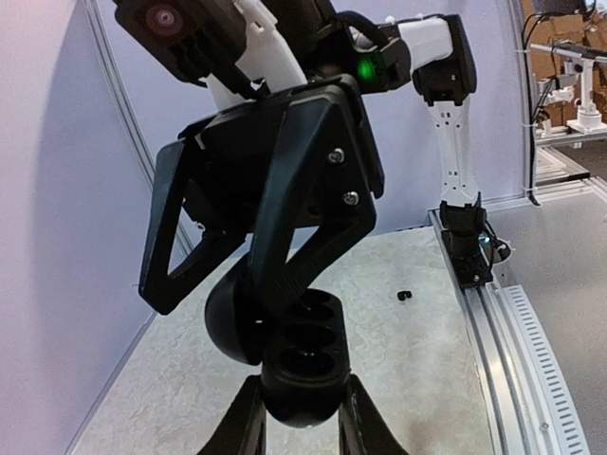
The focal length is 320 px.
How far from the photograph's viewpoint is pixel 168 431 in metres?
0.44

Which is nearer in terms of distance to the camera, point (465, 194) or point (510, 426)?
point (510, 426)

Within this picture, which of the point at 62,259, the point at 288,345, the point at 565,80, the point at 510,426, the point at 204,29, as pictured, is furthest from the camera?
the point at 565,80

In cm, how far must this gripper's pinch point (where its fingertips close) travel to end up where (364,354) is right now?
45.0

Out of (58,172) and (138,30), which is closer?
(138,30)

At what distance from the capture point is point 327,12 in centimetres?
19.6

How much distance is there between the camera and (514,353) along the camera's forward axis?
15.42 inches

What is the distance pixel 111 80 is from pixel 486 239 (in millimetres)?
1043

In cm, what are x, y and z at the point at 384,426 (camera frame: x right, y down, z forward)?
(2.0, 4.9, 6.5)

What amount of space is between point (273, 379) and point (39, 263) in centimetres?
66.9

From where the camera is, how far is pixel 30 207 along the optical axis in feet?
1.62

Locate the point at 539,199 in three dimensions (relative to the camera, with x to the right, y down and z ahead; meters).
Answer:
(0.634, -0.063, 0.698)

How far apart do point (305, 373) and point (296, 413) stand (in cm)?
1.1

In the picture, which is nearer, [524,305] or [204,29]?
[204,29]

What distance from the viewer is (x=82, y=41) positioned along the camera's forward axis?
2.095 ft

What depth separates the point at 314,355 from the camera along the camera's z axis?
3.21 inches

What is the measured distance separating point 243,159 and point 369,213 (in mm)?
63

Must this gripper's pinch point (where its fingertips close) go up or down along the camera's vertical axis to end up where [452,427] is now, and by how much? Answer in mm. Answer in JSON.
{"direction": "down", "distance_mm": 217}

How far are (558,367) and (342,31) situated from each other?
509 millimetres

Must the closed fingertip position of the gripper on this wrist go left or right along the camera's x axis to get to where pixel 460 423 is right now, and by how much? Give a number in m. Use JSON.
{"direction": "right", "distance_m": 0.211}

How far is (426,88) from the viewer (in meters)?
0.44

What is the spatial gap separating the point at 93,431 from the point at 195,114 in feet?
2.56

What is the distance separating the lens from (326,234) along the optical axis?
130 millimetres

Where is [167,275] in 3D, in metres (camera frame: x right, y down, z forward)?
(-0.054, 0.021, 0.122)

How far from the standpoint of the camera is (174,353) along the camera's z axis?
2.020 ft

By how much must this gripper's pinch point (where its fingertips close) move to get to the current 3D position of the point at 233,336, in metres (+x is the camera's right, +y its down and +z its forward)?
(-0.021, -0.017, 0.002)

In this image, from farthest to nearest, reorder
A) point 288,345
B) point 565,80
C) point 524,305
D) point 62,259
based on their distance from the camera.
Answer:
point 565,80 > point 62,259 > point 524,305 > point 288,345
